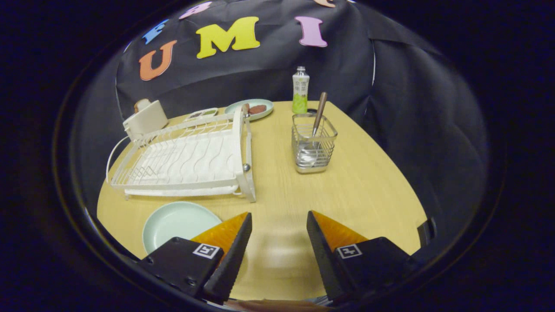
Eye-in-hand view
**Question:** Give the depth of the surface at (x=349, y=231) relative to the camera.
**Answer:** Around 8.7 cm.

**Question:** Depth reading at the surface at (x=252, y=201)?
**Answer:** Close to 22.1 cm.

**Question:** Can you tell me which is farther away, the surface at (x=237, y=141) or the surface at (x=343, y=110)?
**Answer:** Looks like the surface at (x=343, y=110).

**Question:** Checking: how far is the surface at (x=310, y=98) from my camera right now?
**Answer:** Around 69.4 cm.

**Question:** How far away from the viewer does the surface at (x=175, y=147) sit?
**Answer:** It's about 34.6 cm away.

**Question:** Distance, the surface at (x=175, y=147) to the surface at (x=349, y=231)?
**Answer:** It's about 46.8 cm.

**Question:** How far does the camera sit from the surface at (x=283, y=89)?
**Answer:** Its depth is about 64.9 cm.

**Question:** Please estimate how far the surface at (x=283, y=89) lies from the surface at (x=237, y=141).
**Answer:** Straight line: 59.4 cm.

